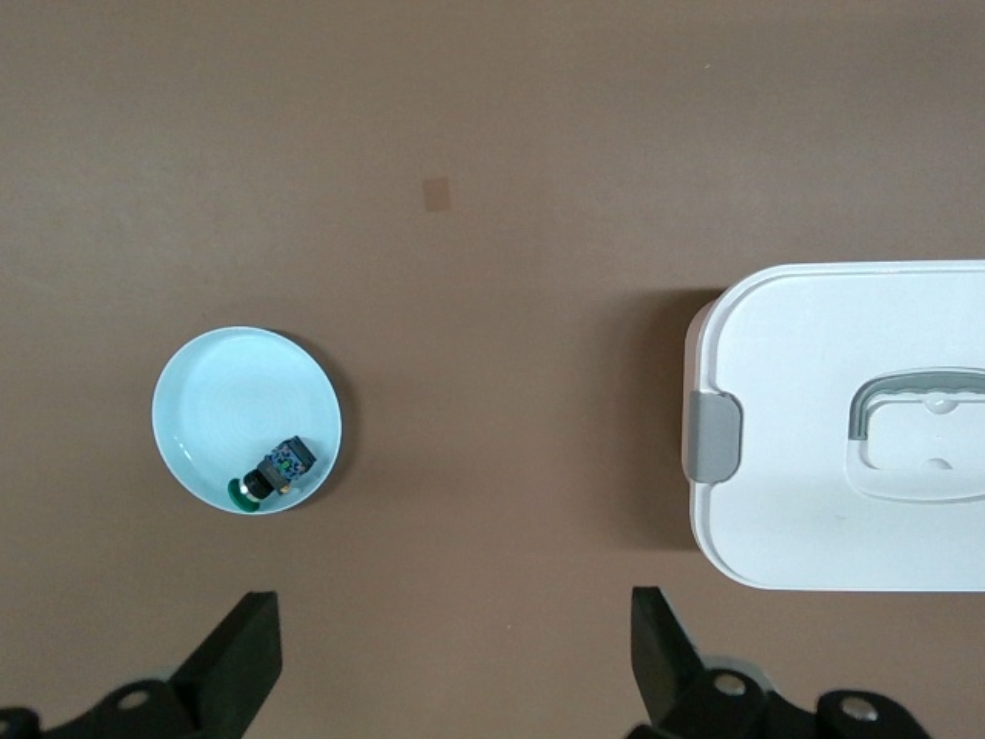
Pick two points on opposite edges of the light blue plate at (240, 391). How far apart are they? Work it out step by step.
Real span: about 18.5 cm
Opposite edges: (153, 421), (340, 421)
Span in the image = 340 - 153 = 187 px
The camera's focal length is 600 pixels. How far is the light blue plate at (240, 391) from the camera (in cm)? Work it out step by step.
Distance from the camera = focal length * real span / span in the image = 600 * 18.5 / 187 = 59.4 cm
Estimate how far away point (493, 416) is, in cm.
57.7
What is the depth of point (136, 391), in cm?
58.8
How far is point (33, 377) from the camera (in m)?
0.591
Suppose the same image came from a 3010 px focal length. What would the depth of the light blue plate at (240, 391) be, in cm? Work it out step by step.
Distance from the camera = focal length * real span / span in the image = 3010 * 18.5 / 187 = 297.8 cm
